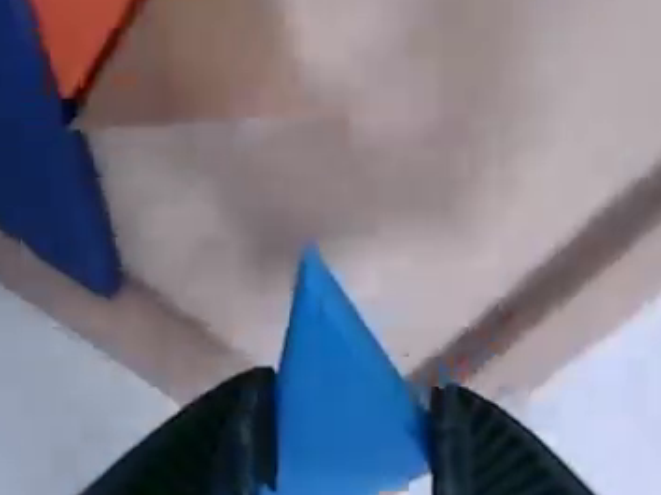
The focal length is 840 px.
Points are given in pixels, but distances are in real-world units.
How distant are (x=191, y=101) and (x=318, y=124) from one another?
0.063 feet

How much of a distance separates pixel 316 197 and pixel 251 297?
0.078 feet

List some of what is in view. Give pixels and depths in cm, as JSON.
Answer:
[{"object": "small light blue triangle", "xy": [327, 413], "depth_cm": 11.7}]

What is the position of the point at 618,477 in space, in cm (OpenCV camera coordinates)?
(5.7, 4.5, 16.4)

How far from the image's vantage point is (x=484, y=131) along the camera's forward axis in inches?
4.99

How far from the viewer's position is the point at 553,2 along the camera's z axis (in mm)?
116

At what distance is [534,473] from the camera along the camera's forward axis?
0.335 ft

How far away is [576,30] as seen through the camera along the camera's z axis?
0.385 feet

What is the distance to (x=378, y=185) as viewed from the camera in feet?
0.437

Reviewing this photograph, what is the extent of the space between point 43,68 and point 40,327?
0.172 feet

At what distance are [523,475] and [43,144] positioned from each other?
3.36 inches

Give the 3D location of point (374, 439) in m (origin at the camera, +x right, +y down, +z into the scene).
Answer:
(0.006, 0.027, 0.119)

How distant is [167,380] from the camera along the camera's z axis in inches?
6.12

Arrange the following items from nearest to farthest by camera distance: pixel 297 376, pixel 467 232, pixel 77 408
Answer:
pixel 297 376
pixel 467 232
pixel 77 408

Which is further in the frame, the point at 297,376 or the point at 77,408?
the point at 77,408

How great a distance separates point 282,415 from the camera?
11.9 cm

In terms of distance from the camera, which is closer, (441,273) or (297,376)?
(297,376)

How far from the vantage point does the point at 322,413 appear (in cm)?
11.8
